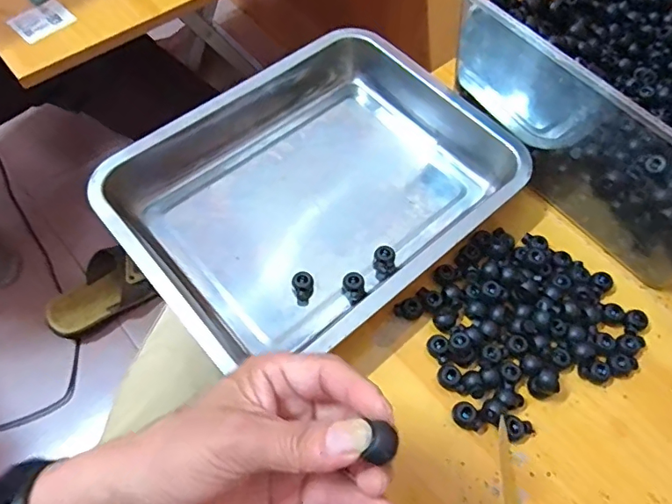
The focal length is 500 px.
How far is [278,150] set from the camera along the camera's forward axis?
1.604 feet

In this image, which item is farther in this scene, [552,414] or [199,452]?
[552,414]

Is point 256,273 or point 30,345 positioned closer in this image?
point 256,273

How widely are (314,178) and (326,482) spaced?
0.931ft

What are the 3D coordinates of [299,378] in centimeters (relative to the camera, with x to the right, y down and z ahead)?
(-1.8, 6.1, 24.5)

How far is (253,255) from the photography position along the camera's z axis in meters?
0.43

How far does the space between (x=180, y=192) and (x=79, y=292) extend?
1.786 ft

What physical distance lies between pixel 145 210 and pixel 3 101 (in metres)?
0.38

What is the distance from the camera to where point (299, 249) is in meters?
0.43

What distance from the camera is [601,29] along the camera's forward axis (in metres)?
0.51

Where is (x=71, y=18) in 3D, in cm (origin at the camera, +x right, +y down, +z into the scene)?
(-30.2, -26.7, 57.6)

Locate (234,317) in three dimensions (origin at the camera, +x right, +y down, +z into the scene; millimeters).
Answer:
(-81, 52, 401)

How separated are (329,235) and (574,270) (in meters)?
0.21

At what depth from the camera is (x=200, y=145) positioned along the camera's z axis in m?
0.46

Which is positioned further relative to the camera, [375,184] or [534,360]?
[375,184]

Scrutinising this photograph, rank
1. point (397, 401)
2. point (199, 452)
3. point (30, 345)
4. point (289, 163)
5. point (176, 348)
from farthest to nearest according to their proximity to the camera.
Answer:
point (30, 345) > point (289, 163) > point (176, 348) > point (397, 401) > point (199, 452)

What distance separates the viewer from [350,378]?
0.23 meters

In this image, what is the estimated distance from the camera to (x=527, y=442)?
365mm

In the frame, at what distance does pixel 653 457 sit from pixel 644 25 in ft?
1.37

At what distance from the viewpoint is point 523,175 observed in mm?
421

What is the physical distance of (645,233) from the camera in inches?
16.10

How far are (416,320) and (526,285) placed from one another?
0.09 m

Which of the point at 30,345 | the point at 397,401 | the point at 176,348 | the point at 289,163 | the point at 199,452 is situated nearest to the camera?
the point at 199,452
